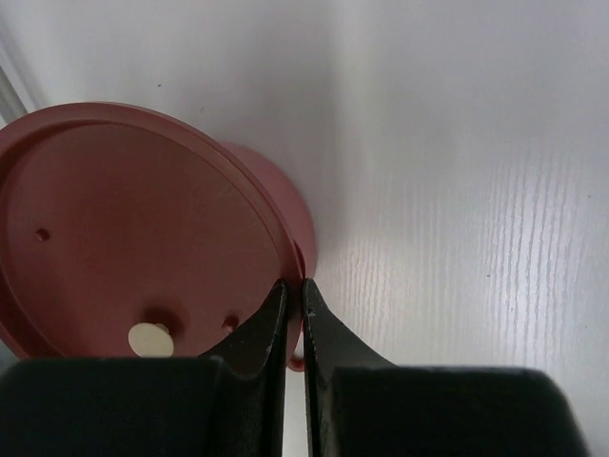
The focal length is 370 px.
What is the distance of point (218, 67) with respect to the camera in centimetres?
23.8

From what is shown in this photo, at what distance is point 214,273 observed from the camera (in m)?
0.15

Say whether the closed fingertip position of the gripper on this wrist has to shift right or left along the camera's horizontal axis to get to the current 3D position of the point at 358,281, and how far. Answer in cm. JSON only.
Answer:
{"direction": "right", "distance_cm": 3.9}

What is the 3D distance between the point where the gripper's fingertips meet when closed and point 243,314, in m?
0.03

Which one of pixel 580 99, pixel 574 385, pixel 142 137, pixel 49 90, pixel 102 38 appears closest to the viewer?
pixel 142 137

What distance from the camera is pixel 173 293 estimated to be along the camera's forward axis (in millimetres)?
156

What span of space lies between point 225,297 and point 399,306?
132mm

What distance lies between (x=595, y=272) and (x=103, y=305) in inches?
10.07

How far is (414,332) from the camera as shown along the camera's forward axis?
244 millimetres

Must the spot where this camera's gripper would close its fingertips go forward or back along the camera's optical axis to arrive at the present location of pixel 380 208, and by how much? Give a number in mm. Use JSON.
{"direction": "forward", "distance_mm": 82}

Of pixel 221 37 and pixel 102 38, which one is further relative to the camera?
pixel 102 38

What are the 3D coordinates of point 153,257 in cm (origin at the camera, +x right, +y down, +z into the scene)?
(-6.2, 1.1, 15.2)

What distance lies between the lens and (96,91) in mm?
267

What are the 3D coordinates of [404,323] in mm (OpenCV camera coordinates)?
(66, 60, 244)

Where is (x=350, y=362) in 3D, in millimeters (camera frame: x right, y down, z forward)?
(9, 26, 74)

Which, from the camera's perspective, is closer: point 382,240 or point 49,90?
point 382,240

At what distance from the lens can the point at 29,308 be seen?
169mm

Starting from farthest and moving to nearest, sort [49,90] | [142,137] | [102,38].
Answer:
1. [49,90]
2. [102,38]
3. [142,137]

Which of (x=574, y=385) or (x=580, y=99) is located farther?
(x=574, y=385)

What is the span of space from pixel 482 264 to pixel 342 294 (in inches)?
3.53

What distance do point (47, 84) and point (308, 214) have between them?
8.74 inches

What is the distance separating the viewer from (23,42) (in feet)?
0.90

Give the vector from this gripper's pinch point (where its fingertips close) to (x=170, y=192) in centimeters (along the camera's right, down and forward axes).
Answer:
(-4.6, -3.5, -0.9)

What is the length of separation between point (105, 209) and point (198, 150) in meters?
0.05

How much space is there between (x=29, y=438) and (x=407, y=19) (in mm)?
232

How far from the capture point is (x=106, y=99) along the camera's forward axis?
10.47 inches

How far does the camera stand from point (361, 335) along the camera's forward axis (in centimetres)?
25.5
